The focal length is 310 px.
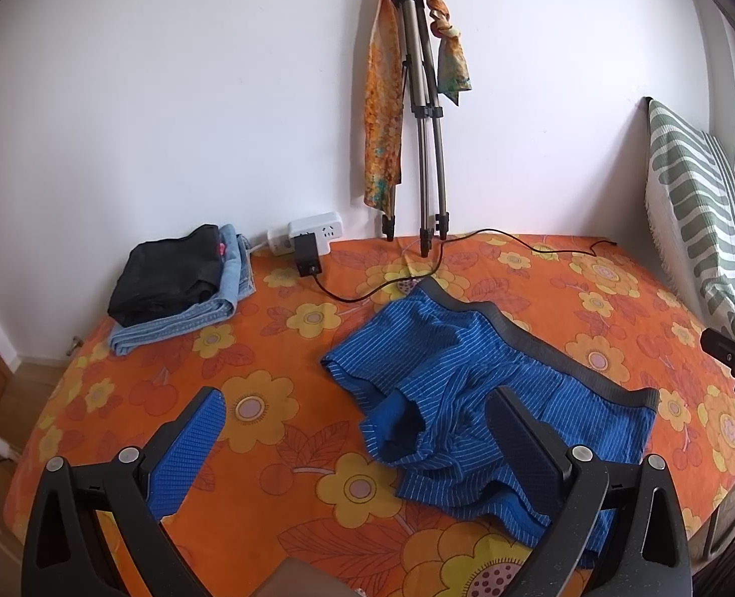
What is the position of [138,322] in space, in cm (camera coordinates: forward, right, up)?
(35.0, -32.3, -3.4)

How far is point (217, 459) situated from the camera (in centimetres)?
23.9

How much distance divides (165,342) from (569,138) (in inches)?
33.26

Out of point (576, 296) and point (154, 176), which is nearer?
point (576, 296)

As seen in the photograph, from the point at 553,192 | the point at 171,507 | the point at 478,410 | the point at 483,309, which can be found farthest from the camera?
the point at 553,192

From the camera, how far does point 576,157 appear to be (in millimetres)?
515

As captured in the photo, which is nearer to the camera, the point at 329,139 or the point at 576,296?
the point at 576,296

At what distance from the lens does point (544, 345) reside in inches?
13.03

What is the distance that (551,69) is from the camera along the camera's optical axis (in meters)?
0.407

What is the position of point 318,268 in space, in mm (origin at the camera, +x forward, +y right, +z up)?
(477, -76, 48)

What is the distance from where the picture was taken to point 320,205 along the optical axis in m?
0.560

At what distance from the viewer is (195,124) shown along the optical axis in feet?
1.422

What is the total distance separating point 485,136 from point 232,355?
1.852 ft

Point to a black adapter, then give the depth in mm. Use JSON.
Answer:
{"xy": [306, 238], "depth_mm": 499}

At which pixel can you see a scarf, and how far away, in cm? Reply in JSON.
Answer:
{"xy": [384, 115], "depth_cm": 44.3}

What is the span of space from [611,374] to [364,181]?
0.482 metres

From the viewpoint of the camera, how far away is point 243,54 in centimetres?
37.5

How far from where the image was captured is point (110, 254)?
553 millimetres

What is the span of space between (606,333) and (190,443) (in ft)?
1.569
